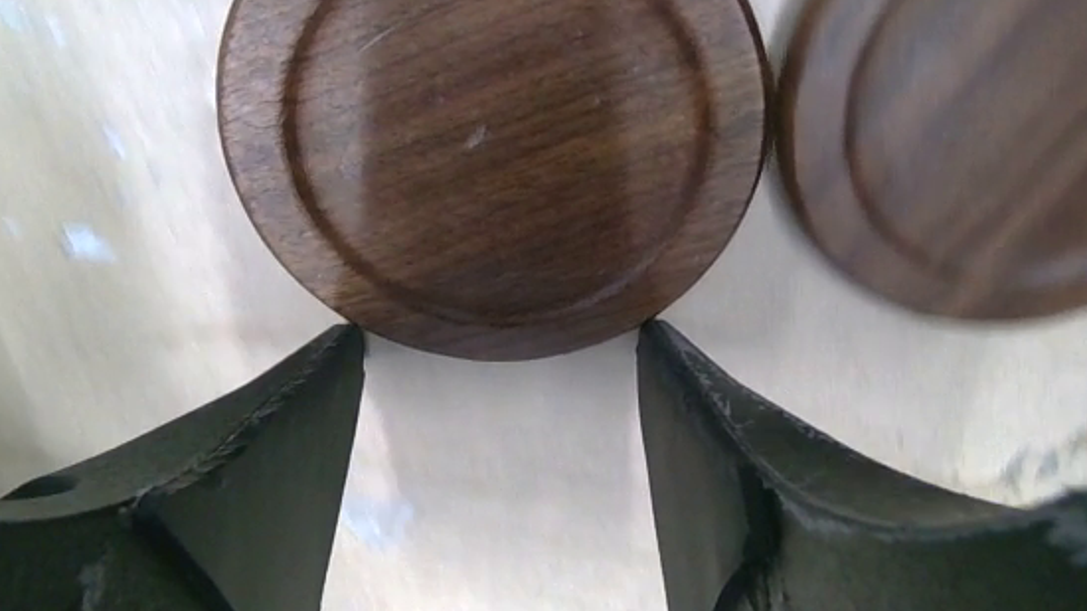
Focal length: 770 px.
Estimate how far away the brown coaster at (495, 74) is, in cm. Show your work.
Physical size ≈ 8.8 cm
Opposite edges: (220, 97), (763, 97)
Apparent size = 763 - 220 = 543 px
Distance = focal length * physical size / apparent size = 770 * 8.8 / 543 = 12.5 cm
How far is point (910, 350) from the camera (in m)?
0.151
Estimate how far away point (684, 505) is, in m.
0.103
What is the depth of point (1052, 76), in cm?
12.5
